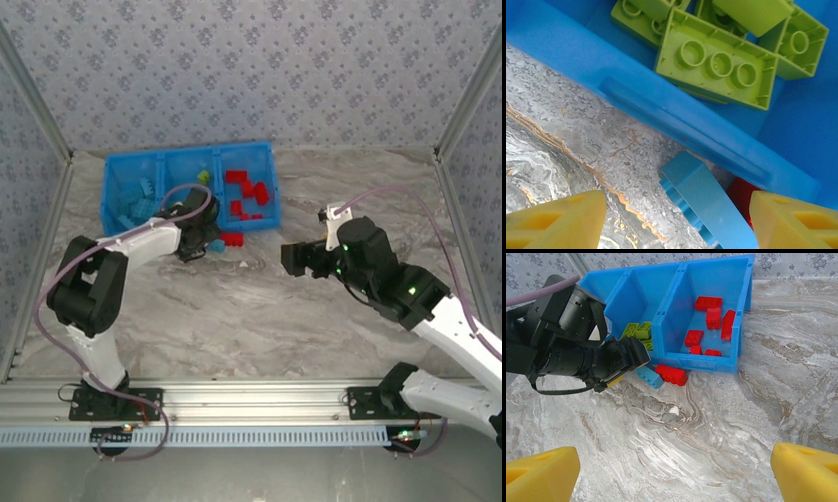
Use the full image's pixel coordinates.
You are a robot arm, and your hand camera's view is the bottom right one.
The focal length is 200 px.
Along the camera's viewing axis, the red bricks at (713, 317) are 45.6 cm out.
The spot at pixel (664, 387) has a depth from the camera of 43.9 cm.
From the red bricks at (713, 317) to the desk at (724, 429) it is 24.7 cm.
Along the viewing axis, the spot at pixel (770, 315) lies beyond the spot at pixel (795, 438) by 14.1 cm.
